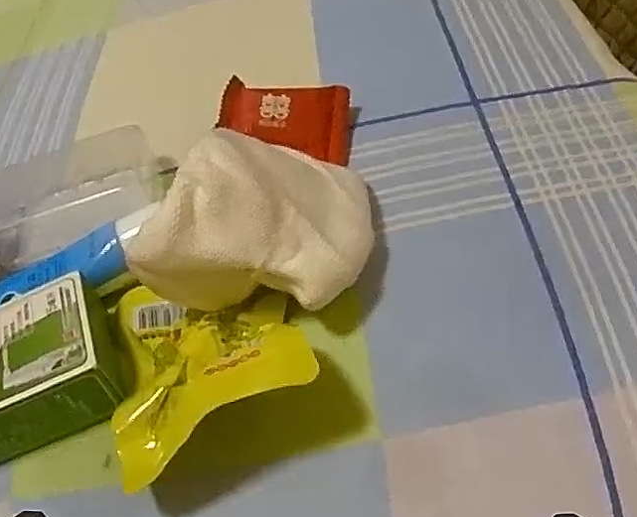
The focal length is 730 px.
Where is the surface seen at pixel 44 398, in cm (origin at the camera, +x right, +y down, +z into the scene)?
(-10.4, 5.1, 26.5)

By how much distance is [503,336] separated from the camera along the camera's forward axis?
276 millimetres

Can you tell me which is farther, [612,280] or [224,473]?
[612,280]

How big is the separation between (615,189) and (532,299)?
7.5 cm

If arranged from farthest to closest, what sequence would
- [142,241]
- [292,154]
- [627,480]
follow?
1. [292,154]
2. [142,241]
3. [627,480]

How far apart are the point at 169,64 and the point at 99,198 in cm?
11.8

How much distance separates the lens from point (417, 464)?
0.247 metres

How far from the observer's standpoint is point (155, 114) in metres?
0.417

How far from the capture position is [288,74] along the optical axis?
416 millimetres

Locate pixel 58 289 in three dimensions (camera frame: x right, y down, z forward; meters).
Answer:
(-0.107, 0.011, 0.295)

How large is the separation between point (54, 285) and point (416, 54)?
234 millimetres

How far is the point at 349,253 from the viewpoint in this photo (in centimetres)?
29.0

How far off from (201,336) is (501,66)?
0.226 metres

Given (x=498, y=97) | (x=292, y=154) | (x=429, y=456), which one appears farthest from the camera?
(x=498, y=97)

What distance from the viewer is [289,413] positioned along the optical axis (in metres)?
0.270

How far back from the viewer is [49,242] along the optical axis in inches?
14.30

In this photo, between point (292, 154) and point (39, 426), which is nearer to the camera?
point (39, 426)

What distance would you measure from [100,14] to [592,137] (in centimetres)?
36.5

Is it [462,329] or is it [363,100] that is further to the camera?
[363,100]

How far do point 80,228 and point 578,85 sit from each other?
266 millimetres

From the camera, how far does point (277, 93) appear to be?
0.363 meters

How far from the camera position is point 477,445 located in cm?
24.8

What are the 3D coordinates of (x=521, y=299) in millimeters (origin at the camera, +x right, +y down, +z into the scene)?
(80, 15, 286)
